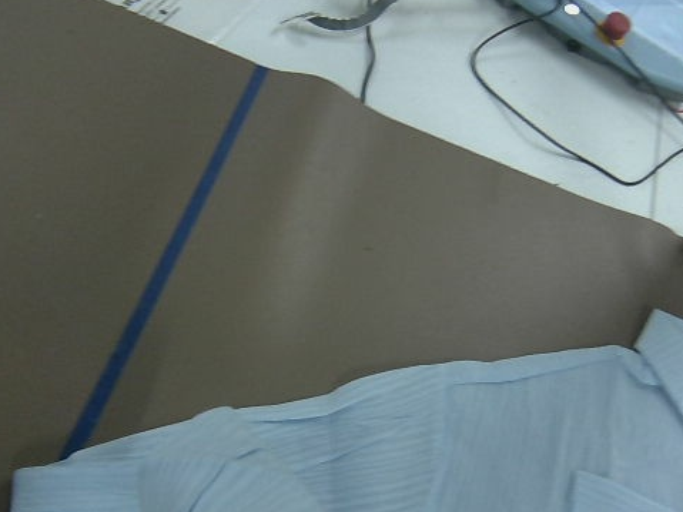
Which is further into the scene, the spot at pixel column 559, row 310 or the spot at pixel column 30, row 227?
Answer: Looking at the spot at pixel column 559, row 310 and the spot at pixel column 30, row 227, the one further back is the spot at pixel column 559, row 310.
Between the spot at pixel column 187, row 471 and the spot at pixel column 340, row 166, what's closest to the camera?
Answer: Of the two, the spot at pixel column 187, row 471 and the spot at pixel column 340, row 166, the one nearest the camera is the spot at pixel column 187, row 471.
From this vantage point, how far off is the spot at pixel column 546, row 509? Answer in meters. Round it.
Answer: Measured from the camera, the spot at pixel column 546, row 509 is 0.40 metres away.
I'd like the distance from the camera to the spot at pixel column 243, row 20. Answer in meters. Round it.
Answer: The z-distance from the camera to the spot at pixel column 243, row 20 is 0.66 metres.
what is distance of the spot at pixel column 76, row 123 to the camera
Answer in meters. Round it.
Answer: As far as I can tell, the spot at pixel column 76, row 123 is 0.44 metres from the camera.
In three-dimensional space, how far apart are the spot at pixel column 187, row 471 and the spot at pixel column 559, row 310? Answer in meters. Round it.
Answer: The estimated distance from the spot at pixel column 559, row 310 to the spot at pixel column 187, row 471 is 0.29 metres.
